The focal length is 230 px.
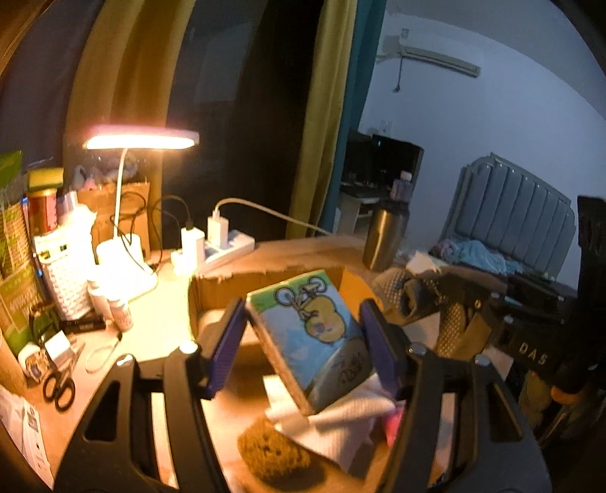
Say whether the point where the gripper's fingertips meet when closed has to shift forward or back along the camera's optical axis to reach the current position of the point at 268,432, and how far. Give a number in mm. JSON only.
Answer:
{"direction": "forward", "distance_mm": 37}

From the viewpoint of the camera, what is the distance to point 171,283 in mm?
373

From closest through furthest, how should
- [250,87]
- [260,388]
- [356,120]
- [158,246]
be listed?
[260,388] < [158,246] < [250,87] < [356,120]

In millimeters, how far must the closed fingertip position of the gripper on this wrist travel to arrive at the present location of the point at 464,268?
136

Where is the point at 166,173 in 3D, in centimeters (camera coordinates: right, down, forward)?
(-47.4, -25.4, 69.4)

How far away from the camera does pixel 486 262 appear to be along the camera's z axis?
1.334 metres

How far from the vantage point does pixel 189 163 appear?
750mm

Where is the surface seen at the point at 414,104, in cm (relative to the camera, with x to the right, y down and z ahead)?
(105.8, -131.1, 168.5)

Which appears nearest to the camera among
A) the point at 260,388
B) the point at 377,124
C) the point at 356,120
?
the point at 260,388

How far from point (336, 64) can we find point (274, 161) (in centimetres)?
56.0

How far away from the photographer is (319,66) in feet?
2.579

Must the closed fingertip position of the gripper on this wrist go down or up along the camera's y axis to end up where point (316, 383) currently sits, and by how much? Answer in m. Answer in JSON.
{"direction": "down", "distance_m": 0.024}

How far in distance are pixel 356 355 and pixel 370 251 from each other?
1.490ft

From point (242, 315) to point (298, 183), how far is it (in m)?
0.957

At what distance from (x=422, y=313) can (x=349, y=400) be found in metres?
0.126

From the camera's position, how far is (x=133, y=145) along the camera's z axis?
0.200 metres

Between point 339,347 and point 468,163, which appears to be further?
point 468,163

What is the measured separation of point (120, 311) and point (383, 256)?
524 millimetres

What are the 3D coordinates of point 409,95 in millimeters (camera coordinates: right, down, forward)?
(1020, -1403, 1675)

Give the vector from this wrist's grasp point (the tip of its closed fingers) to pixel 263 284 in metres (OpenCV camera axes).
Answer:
(-0.058, 0.026, 0.223)

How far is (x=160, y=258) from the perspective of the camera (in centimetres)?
39.2

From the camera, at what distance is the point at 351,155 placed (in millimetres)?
1596

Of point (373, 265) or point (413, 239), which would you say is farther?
point (413, 239)

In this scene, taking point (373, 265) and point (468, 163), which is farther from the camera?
point (468, 163)

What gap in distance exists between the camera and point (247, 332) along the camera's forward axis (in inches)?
12.44

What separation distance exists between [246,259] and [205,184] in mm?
503

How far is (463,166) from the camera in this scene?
5.392 ft
